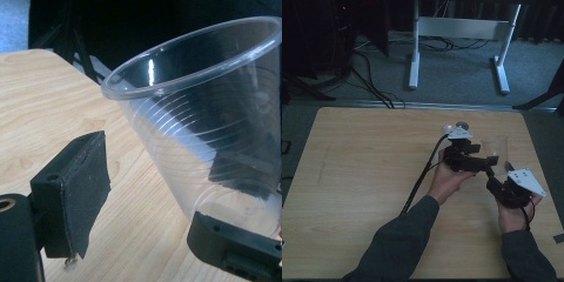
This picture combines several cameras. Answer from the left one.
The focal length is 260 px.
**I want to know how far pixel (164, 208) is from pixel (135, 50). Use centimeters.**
~112 cm

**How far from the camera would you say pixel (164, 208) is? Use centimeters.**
~29 cm

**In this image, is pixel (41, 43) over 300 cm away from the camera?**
No

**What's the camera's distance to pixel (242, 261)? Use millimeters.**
~106 mm

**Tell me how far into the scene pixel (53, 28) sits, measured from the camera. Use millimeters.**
~1306 mm

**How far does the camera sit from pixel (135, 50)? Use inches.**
~50 in

